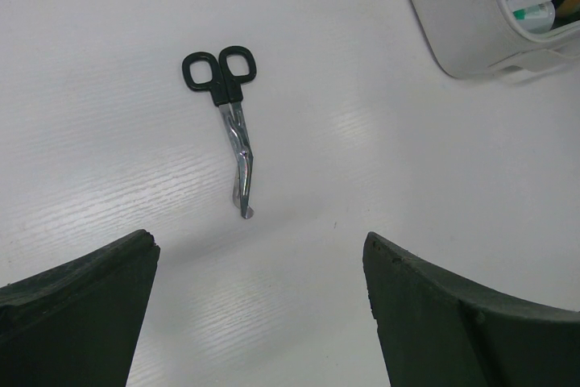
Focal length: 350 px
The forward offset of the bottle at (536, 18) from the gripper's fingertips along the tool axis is twenty-six centimetres.
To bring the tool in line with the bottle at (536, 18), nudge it right.
